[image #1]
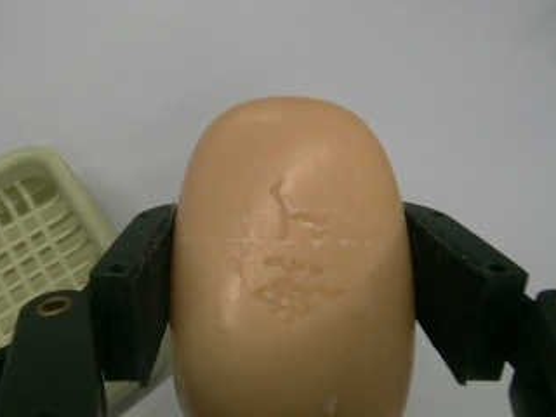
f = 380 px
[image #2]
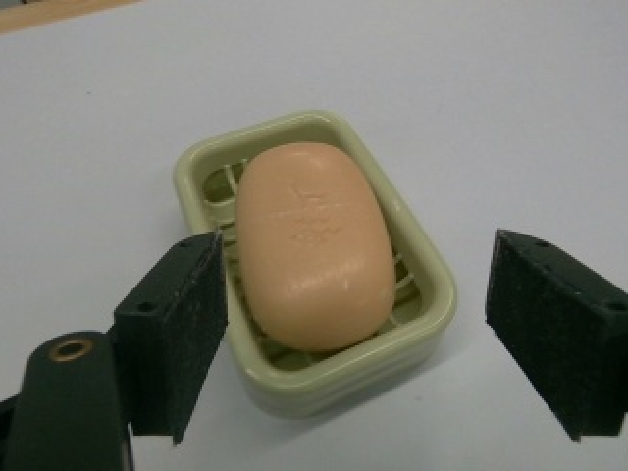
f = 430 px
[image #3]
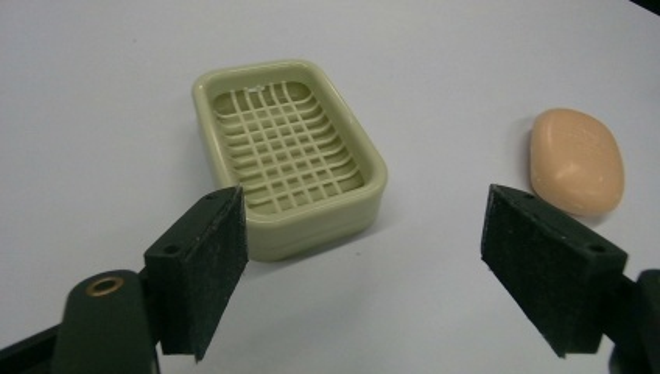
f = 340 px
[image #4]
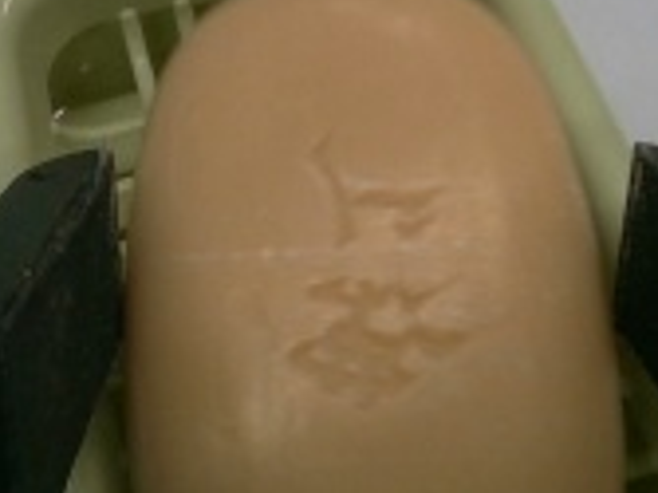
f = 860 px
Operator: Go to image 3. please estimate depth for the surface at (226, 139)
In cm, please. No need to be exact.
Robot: 19
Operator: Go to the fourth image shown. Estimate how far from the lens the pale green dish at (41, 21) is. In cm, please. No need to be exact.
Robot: 12
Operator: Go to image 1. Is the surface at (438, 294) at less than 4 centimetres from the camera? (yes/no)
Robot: No
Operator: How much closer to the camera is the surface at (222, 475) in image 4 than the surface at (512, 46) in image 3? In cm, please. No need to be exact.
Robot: 27
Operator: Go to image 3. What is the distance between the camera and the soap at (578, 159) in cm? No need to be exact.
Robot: 21
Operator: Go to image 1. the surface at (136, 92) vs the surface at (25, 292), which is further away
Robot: surface at (136, 92)
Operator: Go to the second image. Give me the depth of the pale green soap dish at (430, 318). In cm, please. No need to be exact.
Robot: 15
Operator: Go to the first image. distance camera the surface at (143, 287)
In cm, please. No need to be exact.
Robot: 7
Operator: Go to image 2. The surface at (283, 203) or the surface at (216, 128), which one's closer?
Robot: surface at (283, 203)
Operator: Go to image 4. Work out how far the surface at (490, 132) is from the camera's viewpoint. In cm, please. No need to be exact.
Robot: 8
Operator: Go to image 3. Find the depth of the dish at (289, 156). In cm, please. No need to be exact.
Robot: 19
